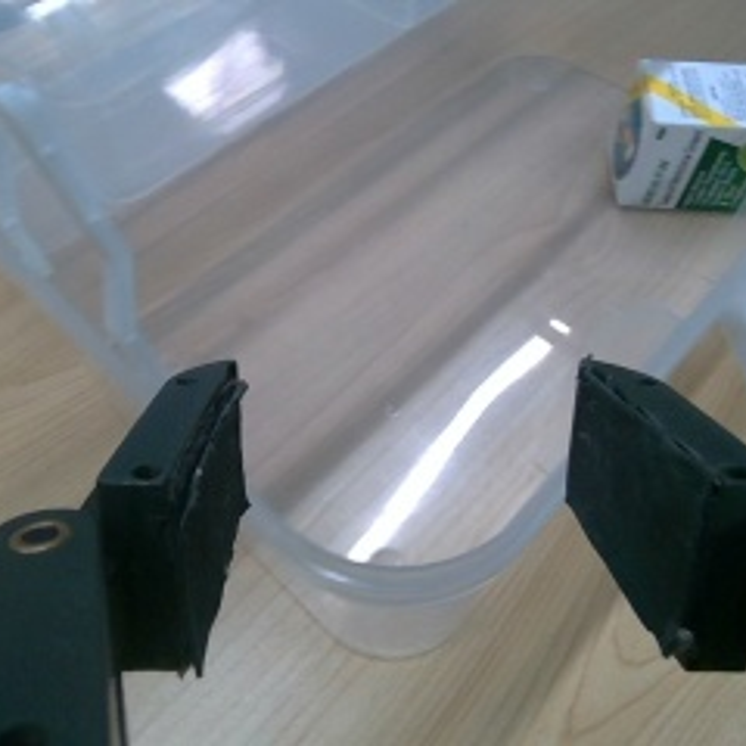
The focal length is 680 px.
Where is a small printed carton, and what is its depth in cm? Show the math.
Pixel: (704, 138)
Endpoints: (702, 209), (708, 63)
Size in the image = √((708 − 702)² + (209 − 63)²) = 146 px
Real size ≈ 6.1 cm
Depth = focal length × real size ÷ size in the image = 680 × 6.1 ÷ 146 = 28.4 cm
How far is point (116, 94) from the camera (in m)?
0.381
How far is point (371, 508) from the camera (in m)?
0.240
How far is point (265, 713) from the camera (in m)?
0.205
